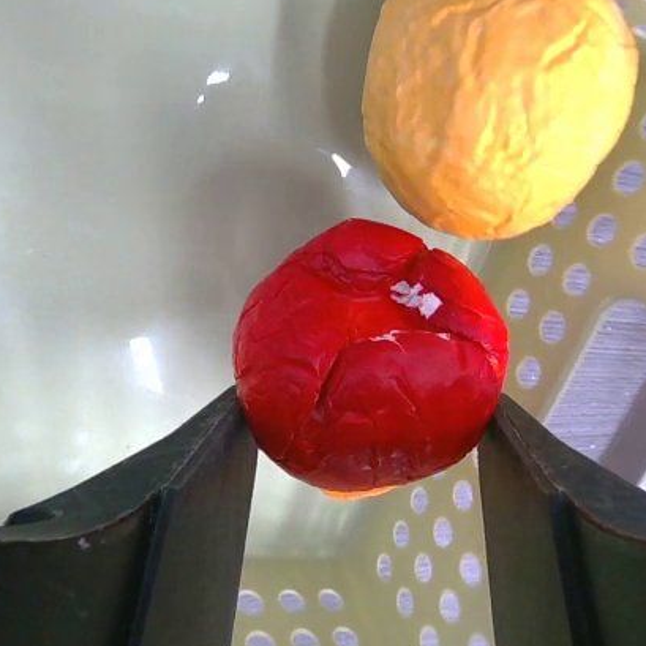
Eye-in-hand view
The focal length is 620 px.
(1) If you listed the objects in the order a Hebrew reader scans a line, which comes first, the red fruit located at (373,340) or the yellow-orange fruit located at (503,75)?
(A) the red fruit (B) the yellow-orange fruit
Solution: B
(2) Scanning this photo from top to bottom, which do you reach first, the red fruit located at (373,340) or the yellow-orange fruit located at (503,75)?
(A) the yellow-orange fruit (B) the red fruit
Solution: A
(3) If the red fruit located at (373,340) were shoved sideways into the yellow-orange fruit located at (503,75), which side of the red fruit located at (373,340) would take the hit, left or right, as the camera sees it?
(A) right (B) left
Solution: A
